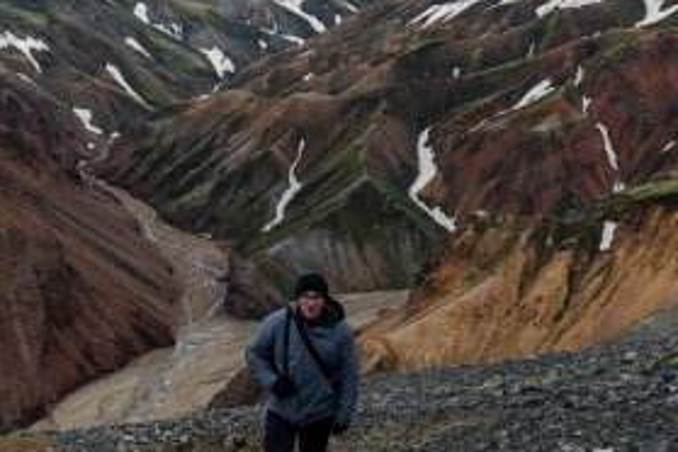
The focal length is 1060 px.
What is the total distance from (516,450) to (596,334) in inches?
1879

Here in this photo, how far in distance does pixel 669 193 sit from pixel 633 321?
11.9 metres

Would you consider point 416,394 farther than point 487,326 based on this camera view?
No

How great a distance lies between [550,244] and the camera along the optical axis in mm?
69821

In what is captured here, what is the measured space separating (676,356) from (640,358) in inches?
42.9

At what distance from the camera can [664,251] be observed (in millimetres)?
64049

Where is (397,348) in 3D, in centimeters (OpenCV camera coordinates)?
(342, 731, 6351)

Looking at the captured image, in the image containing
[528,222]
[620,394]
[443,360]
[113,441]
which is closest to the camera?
[620,394]

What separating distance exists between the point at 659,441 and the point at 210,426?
9628 mm

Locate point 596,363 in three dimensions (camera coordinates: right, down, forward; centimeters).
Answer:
(509, 274, 2153)

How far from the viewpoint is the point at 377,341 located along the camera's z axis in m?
64.6

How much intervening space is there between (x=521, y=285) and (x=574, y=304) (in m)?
4.19

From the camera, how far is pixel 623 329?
57.2 metres

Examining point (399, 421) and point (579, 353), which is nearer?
point (399, 421)

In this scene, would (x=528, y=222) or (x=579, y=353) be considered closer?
(x=579, y=353)

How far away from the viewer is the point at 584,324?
204 ft

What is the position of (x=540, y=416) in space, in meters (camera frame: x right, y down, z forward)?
(2.87, 2.73, 15.41)

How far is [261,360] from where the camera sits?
13.0 metres

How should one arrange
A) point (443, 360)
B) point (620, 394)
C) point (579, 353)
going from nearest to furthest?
point (620, 394) < point (579, 353) < point (443, 360)

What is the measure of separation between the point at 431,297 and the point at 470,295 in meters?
8.40

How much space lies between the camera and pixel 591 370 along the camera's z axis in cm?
2033

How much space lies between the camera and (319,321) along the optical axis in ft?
42.8

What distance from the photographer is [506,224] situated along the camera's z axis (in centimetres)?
7515
